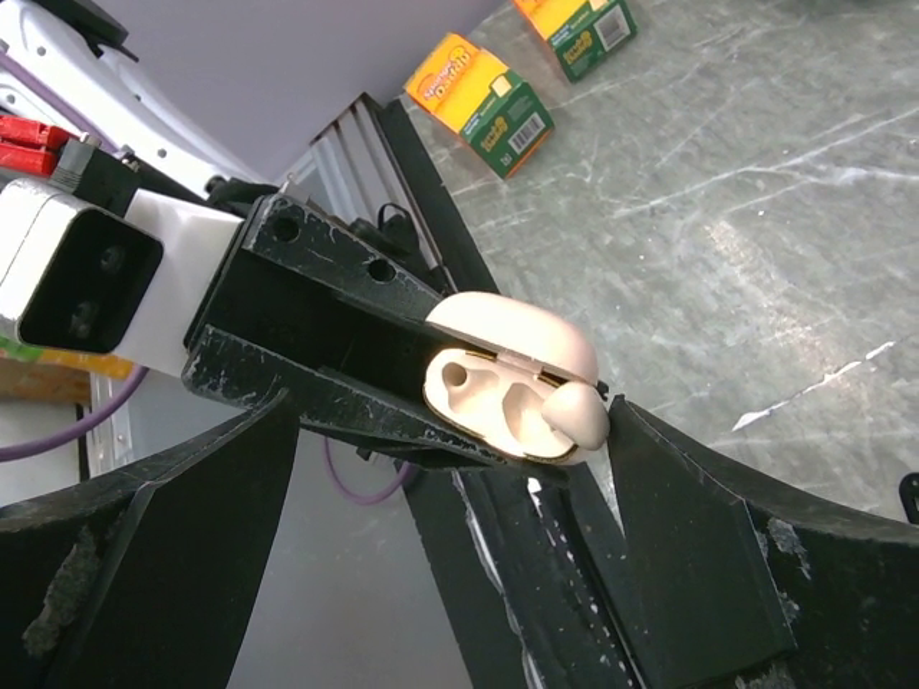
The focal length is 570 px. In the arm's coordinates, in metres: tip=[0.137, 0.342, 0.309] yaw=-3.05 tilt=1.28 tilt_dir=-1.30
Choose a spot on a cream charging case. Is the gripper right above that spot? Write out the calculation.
Cream charging case: pixel (519, 391)
Where the gripper would land: (485, 423)
Offset right in the image ≈ 0.011 m
Offset up in the image ≈ 0.009 m
Image right, in the arm's axes = (cos(yaw), sin(yaw)) = (cos(-3.05), sin(-3.05)) = (-0.996, -0.091)
Image up, in the arm's axes = (-sin(yaw), cos(yaw)) = (0.091, -0.996)
Move = offset right · image right + offset up · image up = 0.011 · (-0.996, -0.091) + 0.009 · (0.091, -0.996) = (-0.010, -0.010) m
New position = tip + move = (0.137, 0.342) + (-0.010, -0.010) = (0.127, 0.332) m
Length of the move = √((-0.010)² + (-0.010)²) = 0.014 m
Lined up (within 0.02 m)? 0.014 < 0.02, so yes
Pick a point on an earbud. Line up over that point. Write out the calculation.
Earbud: pixel (572, 409)
Where the gripper would land: (485, 423)
Offset right in the image ≈ 0.031 m
Offset up in the image ≈ -0.002 m
Image right, in the arm's axes = (cos(yaw), sin(yaw)) = (cos(-3.05), sin(-3.05)) = (-0.996, -0.091)
Image up, in the arm's axes = (-sin(yaw), cos(yaw)) = (0.091, -0.996)
Move = offset right · image right + offset up · image up = 0.031 · (-0.996, -0.091) + (-0.002) · (0.091, -0.996) = (-0.031, -0.001) m
New position = tip + move = (0.137, 0.342) + (-0.031, -0.001) = (0.106, 0.341) m
Length of the move = √((-0.031)² + (-0.001)²) = 0.031 m
Already lined up (within 0.02 m)? 0.031 ≥ 0.02, so no
